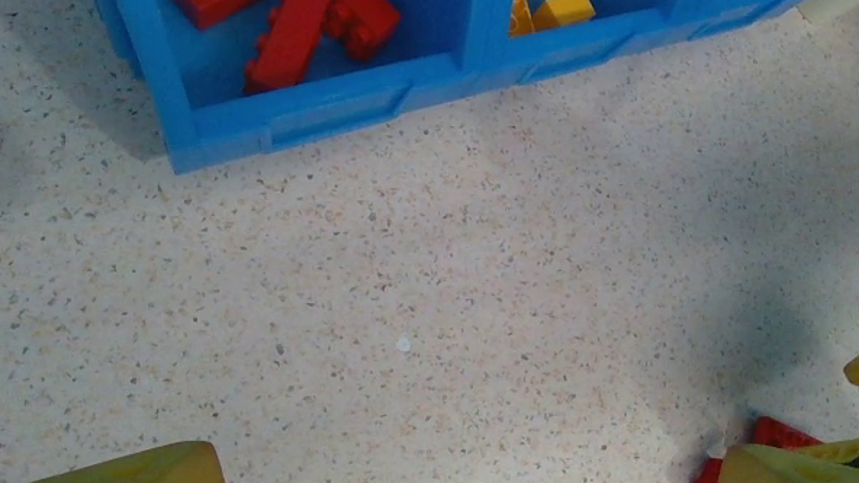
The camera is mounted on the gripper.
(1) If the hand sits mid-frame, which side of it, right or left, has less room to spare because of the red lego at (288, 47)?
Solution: Left
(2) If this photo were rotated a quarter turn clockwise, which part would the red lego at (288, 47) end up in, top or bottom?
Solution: Top
